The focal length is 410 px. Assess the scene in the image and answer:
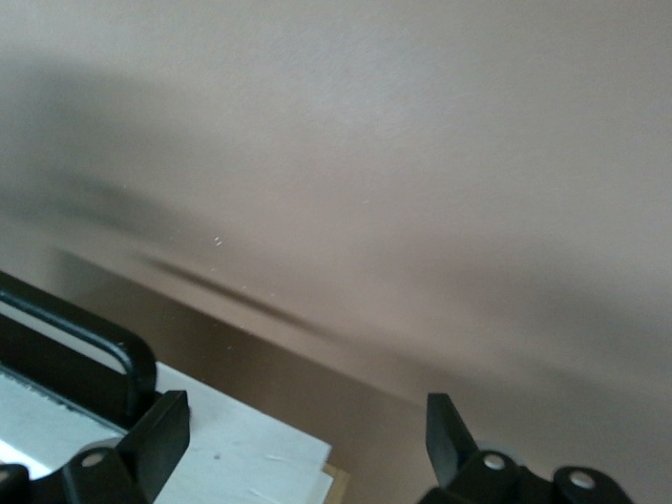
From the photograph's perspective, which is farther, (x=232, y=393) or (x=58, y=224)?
(x=58, y=224)

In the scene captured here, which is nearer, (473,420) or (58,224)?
(473,420)

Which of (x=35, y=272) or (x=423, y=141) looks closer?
(x=423, y=141)

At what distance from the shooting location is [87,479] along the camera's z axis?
0.098m

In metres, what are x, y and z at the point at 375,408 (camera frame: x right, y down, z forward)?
(0.028, 0.120, 0.313)

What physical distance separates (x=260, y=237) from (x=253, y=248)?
1.1 centimetres

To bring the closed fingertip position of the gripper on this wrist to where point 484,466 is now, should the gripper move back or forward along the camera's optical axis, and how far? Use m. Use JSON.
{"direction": "back", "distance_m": 0.062}

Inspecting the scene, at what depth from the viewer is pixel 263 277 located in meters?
0.320

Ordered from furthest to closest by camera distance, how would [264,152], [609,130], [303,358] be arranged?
[303,358]
[264,152]
[609,130]

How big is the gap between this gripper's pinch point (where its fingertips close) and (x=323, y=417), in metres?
0.180

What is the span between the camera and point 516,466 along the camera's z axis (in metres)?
0.102

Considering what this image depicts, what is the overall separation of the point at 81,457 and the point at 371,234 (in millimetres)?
216

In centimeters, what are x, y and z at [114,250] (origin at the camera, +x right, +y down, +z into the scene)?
(-19.9, -0.3, 35.9)

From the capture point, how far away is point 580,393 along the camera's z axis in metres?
0.268

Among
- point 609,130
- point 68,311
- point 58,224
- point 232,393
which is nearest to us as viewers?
point 68,311

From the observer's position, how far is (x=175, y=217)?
33.4 centimetres

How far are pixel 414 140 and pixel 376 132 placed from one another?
26 mm

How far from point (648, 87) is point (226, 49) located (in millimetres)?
271

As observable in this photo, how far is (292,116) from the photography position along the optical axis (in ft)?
0.949

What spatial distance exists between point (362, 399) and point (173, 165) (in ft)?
0.783

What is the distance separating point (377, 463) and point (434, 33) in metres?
0.315

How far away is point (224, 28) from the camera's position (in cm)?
29.2

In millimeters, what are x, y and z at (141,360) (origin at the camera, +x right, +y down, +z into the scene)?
(-89, 48, 181)

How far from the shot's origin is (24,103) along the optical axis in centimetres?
35.8

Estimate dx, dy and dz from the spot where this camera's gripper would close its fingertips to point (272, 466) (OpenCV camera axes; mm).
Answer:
(-24, 52, 48)

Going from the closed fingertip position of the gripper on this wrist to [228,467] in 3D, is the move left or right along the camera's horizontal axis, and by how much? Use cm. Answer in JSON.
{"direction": "left", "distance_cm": 4.5}

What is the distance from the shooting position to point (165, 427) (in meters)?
0.129
